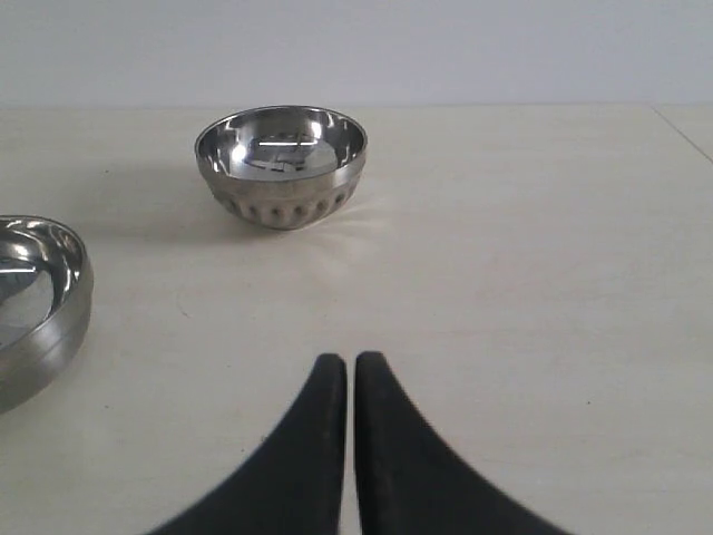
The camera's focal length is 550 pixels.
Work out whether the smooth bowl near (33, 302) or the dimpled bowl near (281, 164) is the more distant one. The dimpled bowl.
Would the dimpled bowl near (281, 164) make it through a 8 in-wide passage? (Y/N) Y.
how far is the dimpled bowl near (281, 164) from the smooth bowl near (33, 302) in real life 20.9 cm.
